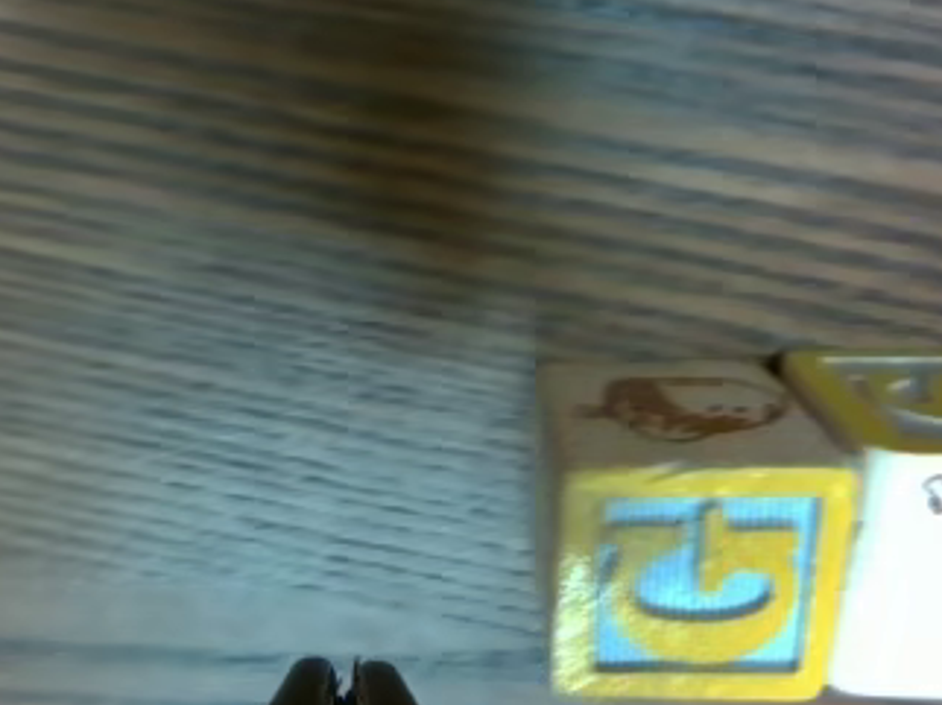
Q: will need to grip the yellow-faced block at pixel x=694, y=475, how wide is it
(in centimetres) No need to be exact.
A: 3 cm.
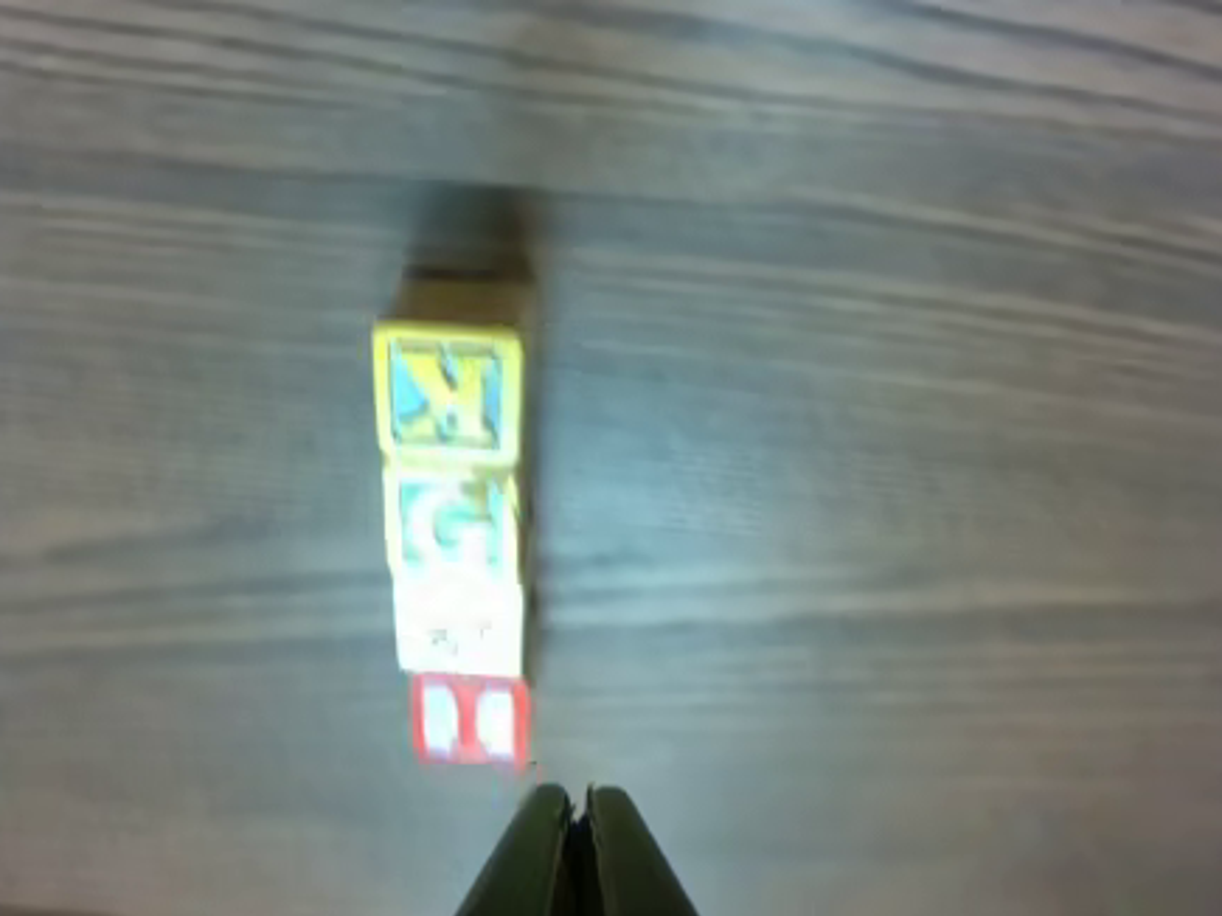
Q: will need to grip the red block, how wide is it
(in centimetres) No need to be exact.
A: 3 cm.
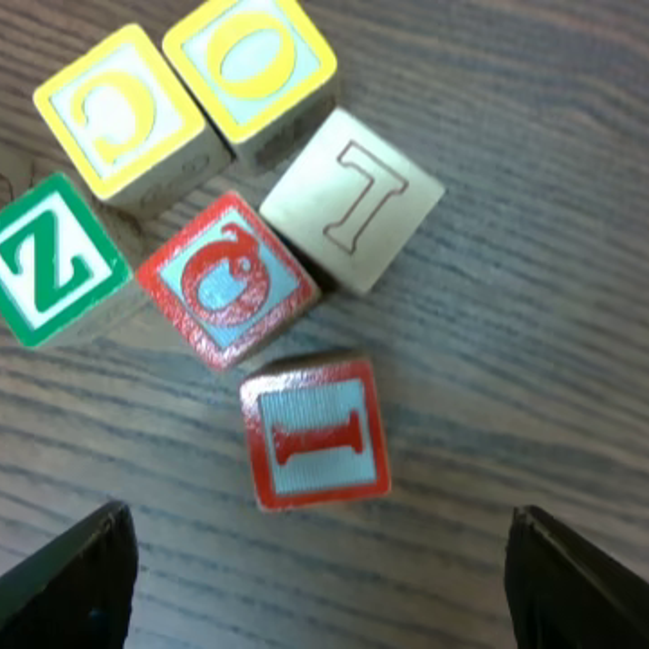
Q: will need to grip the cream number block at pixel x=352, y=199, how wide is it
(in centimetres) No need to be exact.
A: 3 cm.
